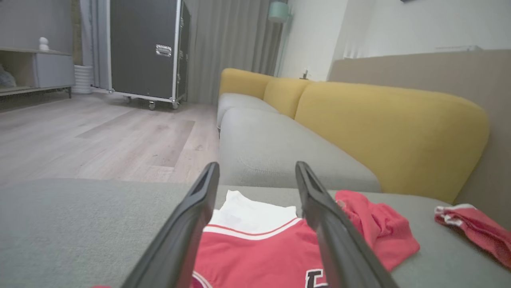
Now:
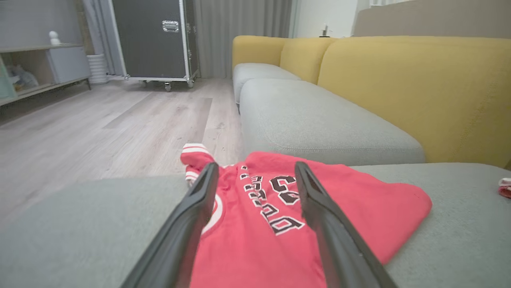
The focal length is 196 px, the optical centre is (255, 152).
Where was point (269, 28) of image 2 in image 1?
[257, 65]
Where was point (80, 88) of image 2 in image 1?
[60, 95]
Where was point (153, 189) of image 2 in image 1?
[116, 190]
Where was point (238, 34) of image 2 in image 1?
[228, 66]
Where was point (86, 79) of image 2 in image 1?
[68, 87]
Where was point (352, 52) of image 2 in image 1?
[325, 94]
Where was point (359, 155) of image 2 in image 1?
[322, 182]
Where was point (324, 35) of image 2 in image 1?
[304, 77]
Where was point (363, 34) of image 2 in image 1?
[337, 80]
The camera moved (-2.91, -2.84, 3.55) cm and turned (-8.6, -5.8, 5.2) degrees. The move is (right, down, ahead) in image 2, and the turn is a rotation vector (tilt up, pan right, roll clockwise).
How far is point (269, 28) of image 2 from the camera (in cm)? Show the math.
Match in image 1: (257, 65)
Lens distortion: small
Corrected for the turn = (257, 65) rotated by (8.6, 5.8, -5.2) degrees = (268, 26)
Disparity in y = 26 − 28 = -2 px, too small to triangulate
Estimated depth ≈ 306.5 cm
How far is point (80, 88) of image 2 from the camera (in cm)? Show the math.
Match in image 1: (60, 95)
Lens distortion: too large to triangulate
Estimated depth ≈ 221.7 cm
